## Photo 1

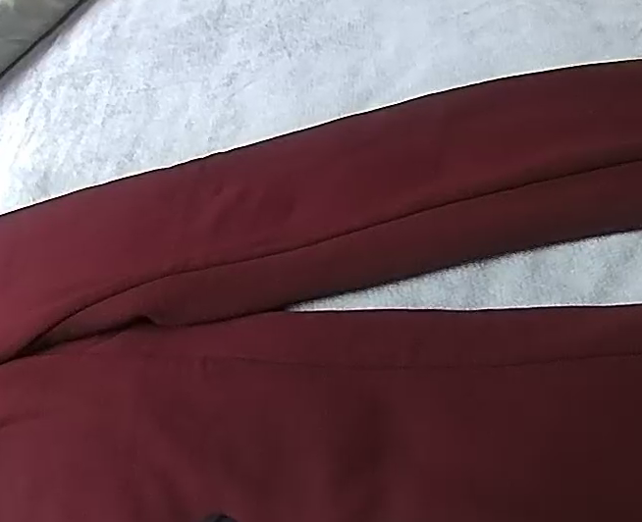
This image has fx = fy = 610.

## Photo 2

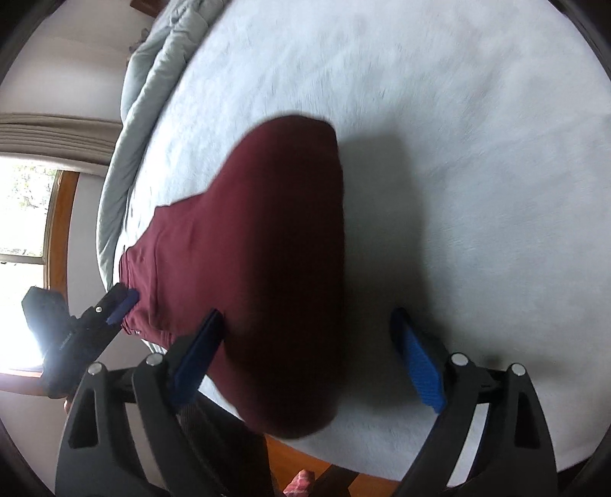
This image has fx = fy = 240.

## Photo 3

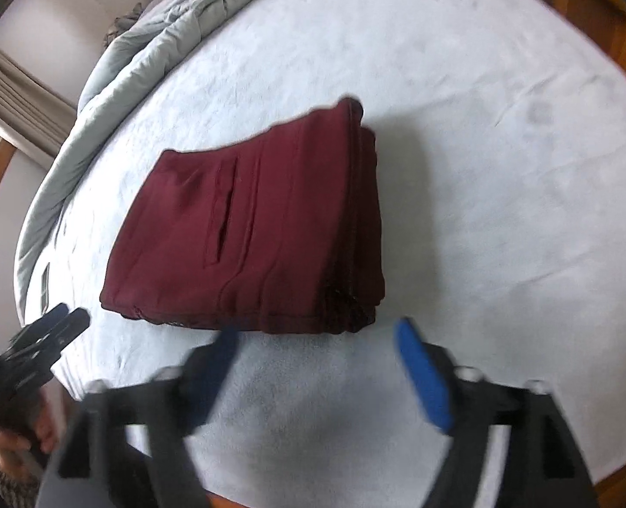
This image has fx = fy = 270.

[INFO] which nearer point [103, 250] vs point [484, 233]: Point [484, 233]
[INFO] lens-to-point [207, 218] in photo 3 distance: 23.3 centimeters
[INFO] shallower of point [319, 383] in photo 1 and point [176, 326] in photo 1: Point [319, 383] in photo 1
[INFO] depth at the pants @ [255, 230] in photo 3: 20.1 centimeters
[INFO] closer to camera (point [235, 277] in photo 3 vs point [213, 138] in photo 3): Point [235, 277] in photo 3
